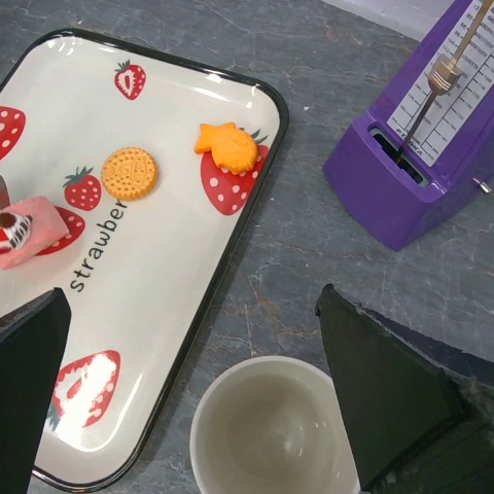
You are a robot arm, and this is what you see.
Query: Check: the fish-shaped pastry lies to the left of the end effector? Write 1 for yes and 0 for no.
Result: 0
Query: How far is the strawberry tray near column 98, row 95 from the end of the gripper fingers? Reply in plain English.
Result: The strawberry tray is 32.6 cm away.
Query: Tell me the distance from the viewpoint to the fish-shaped pastry. Reply in plain English.
Result: Estimated at 36.9 cm.
Query: tcp to the round cookie near column 128, row 174 along the approach axis, how far
Reply in plain English.
Result: 20.1 cm from the fingertips.
Query: left or right of the jaws: the round cookie near column 128, row 174
Reply in plain English.
Result: Going by the photo, left.
